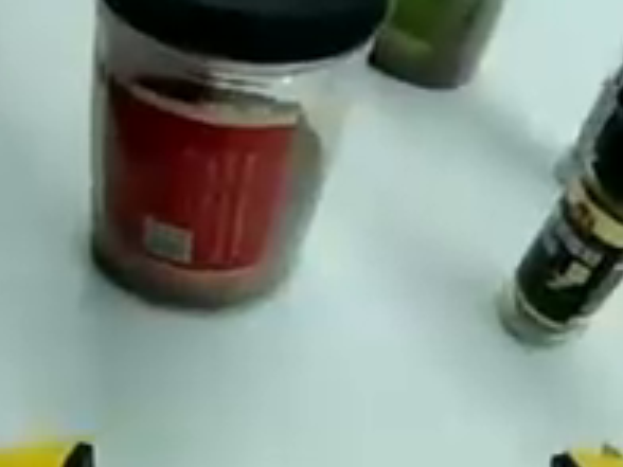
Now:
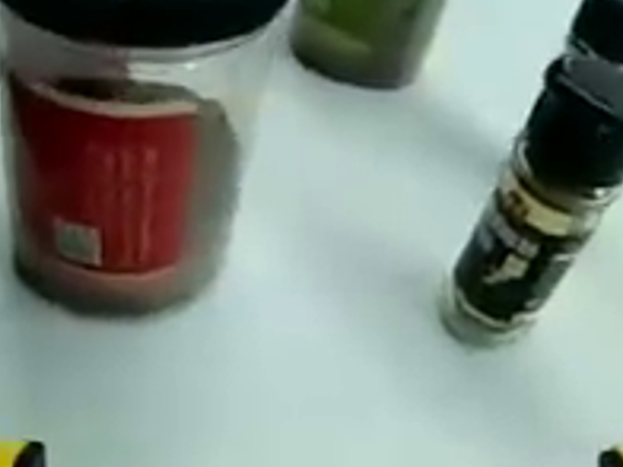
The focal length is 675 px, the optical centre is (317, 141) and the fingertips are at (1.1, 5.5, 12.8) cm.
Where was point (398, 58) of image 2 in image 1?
[457, 58]
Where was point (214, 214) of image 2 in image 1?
[296, 217]
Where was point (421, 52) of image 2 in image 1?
[477, 53]
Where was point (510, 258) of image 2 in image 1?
[573, 265]
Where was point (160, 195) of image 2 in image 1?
[252, 200]
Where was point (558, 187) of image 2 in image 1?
out of view
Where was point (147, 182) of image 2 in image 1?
[242, 188]
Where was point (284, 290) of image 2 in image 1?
[356, 290]
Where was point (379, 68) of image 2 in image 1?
[439, 67]
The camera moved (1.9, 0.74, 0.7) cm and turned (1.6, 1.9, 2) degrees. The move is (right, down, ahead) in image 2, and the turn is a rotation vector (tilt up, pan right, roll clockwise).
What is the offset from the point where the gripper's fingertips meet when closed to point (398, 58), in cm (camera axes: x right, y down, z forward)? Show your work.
In image 1: (457, 58)
Lens distortion: small
With the camera's turn undone = (457, 58) rotated by (-1.6, -1.9, -2) degrees = (431, 73)
Shift in x = 431 - 398 = 33 px
Pixels from centre = 431 - 317 = 114 px
Depth = (focal length * move right - pixels from centre * move ahead) / shift = (675 * 1.9 - 114 * 0.7) / 33 = (1282.5 - 79.8) / 33 = 1202.7 / 33 = 36.4 cm
Right of the camera = (x - centre x) * depth / focal length = (398 - 317) * 36.4 / 675 = 4.4 cm
Down from the camera = (y - centre y) * depth / focal length = (58 - 141) * 36.4 / 675 = -4.5 cm
From the fingertips = (right, down, depth) - fingertips = (4.4, -4.5, 36.4) - (1.1, 5.5, 12.8) = (3.3, -10.0, 23.6) cm
Is that point where the fingertips would close? no
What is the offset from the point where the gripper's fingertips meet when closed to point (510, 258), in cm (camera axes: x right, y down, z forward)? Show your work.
In image 1: (573, 265)
Lens distortion: too large to triangulate
Estimated depth ~ 21.1 cm
Right of the camera ~ 6.3 cm
Down from the camera ~ 3.8 cm
From the fingertips = (right, down, depth) - fingertips = (6.3, 3.8, 21.1) - (1.1, 5.5, 12.8) = (5.2, -1.7, 8.3) cm
Is that point where the fingertips would close? no
